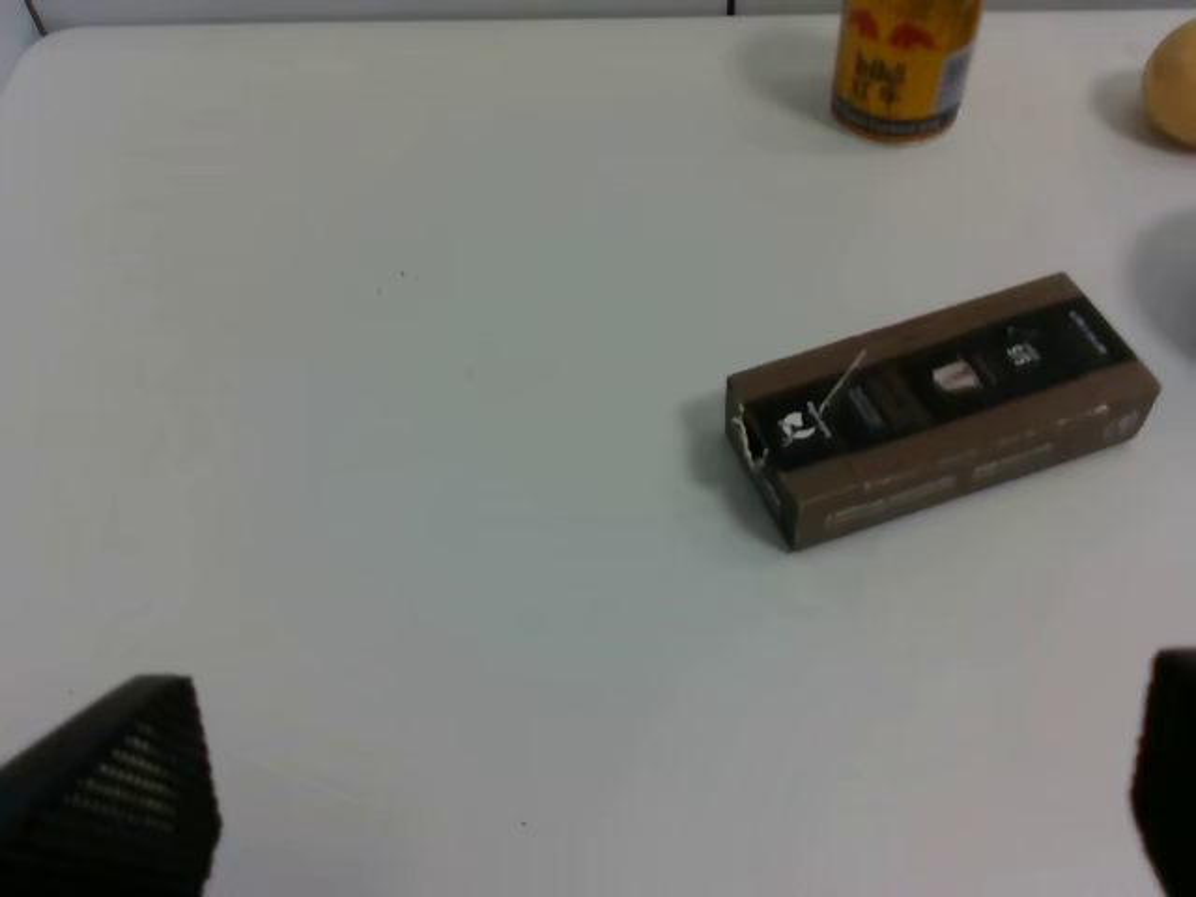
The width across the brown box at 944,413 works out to 7.1 cm.
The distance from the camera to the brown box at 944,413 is 42.0 cm.
